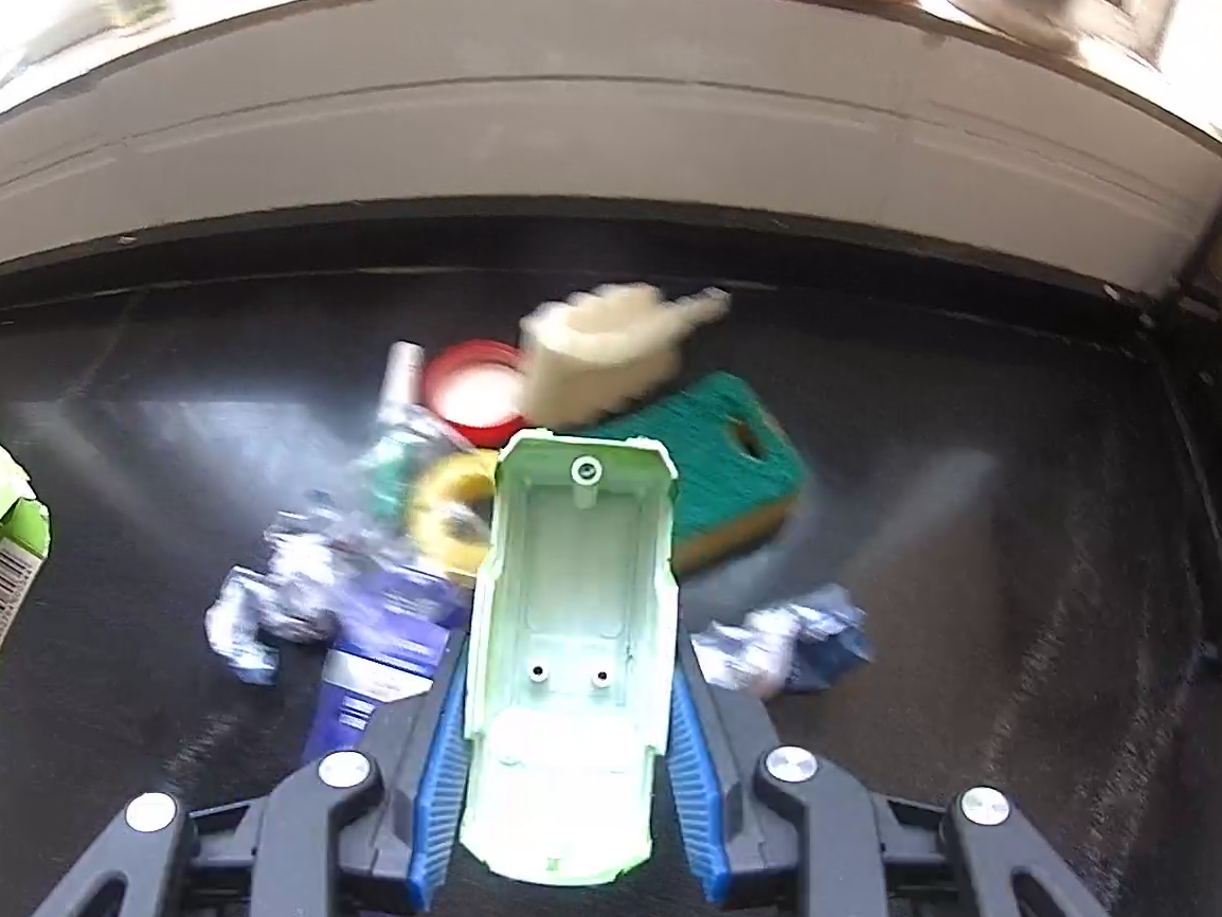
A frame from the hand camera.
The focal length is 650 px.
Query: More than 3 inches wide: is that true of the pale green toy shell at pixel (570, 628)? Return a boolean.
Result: False
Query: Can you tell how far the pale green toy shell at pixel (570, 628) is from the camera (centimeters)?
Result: Roughly 12 centimeters.
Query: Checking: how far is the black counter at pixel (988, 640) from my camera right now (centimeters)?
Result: Roughly 24 centimeters.
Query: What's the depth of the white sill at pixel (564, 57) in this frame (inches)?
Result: Roughly 10 inches.
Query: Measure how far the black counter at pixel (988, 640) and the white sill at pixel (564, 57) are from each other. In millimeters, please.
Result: Roughly 331 millimeters.
